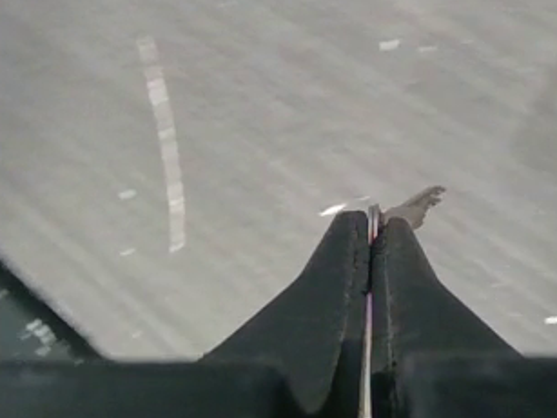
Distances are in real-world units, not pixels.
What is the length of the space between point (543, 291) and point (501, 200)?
0.03 m

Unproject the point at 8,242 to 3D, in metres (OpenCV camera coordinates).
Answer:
(-0.116, 0.013, 0.363)

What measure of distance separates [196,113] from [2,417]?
25.5cm

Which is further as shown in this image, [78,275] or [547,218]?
[78,275]

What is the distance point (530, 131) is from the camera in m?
0.21

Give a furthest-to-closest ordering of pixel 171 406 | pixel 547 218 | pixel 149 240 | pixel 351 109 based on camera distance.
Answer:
pixel 149 240, pixel 351 109, pixel 547 218, pixel 171 406

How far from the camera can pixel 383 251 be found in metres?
0.12

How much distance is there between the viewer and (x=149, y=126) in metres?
0.30

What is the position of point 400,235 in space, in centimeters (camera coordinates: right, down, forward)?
(2.1, 0.4, 13.0)

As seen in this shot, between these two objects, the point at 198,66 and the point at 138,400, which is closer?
the point at 138,400

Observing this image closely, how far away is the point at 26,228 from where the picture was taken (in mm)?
355

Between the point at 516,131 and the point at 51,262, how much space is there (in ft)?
0.70

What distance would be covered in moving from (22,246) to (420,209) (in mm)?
193

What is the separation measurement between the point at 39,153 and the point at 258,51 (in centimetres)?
12.3

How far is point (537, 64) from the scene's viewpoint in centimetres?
21.0

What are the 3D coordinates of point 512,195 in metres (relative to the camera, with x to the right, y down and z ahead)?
(0.068, -0.004, 0.222)

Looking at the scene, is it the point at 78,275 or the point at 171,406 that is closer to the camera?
the point at 171,406

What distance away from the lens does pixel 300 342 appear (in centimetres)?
8.7

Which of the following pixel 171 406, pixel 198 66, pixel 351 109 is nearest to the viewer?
pixel 171 406

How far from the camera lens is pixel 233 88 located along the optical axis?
274 mm

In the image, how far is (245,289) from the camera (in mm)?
289

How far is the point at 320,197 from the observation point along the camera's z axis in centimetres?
26.2

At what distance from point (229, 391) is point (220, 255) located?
0.26 metres
